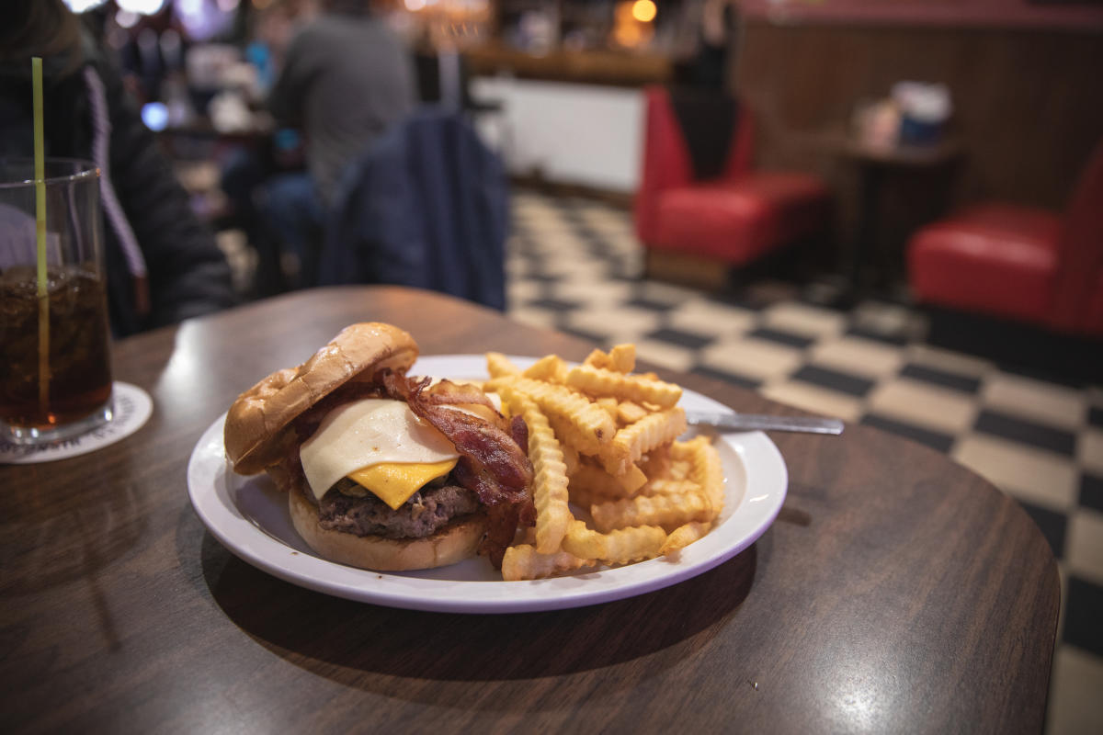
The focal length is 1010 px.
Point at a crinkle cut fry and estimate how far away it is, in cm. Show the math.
Pixel: (544, 473)
Edges: (526, 396), (557, 550)
Span in pixels = √((557 − 526)² + (550 − 396)²) = 157 px
Actual span ≈ 7.7 cm
Depth = focal length × actual span ÷ span in pixels = 1010 × 7.7 ÷ 157 = 49.5 cm
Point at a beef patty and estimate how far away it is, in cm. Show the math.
Pixel: (398, 520)
Edges: (318, 514), (478, 507)
Span in pixels = √((478 − 318)² + (514 − 507)²) = 160 px
Actual span ≈ 7.9 cm
Depth = focal length × actual span ÷ span in pixels = 1010 × 7.9 ÷ 160 = 49.9 cm
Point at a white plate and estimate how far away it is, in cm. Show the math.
Pixel: (474, 580)
Edges: (214, 536), (770, 523)
Span in pixels = √((770 − 214)² + (536 − 523)²) = 556 px
Actual span ≈ 27.4 cm
Depth = focal length × actual span ÷ span in pixels = 1010 × 27.4 ÷ 556 = 49.8 cm
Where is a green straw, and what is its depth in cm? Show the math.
Pixel: (40, 228)
Edges: (34, 56), (44, 416)
Span in pixels = √((44 − 34)² + (416 − 56)²) = 360 px
Actual span ≈ 20.3 cm
Depth = focal length × actual span ÷ span in pixels = 1010 × 20.3 ÷ 360 = 57.0 cm
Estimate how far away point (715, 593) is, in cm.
50.2
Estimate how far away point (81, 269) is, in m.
0.60
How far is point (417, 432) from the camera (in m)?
0.52
